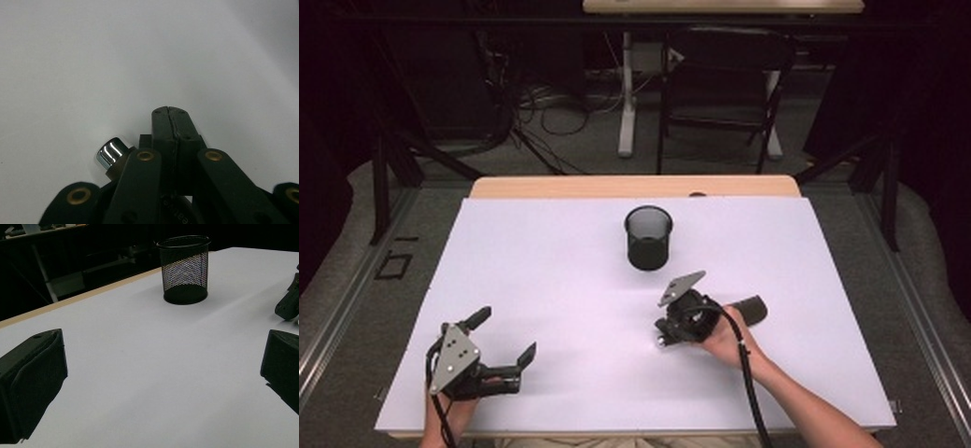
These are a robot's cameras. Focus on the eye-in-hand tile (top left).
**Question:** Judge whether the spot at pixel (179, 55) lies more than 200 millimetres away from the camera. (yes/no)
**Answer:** no

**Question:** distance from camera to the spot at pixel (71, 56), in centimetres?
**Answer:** approx. 13.4 centimetres

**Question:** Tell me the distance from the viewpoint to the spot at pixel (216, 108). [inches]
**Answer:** approx. 4.8 inches

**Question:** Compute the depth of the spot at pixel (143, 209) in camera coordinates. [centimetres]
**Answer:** approx. 4.8 centimetres

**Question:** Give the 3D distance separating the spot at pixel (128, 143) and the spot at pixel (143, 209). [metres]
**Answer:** approx. 0.054 metres

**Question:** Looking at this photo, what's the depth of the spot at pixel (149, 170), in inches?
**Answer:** approx. 2.5 inches

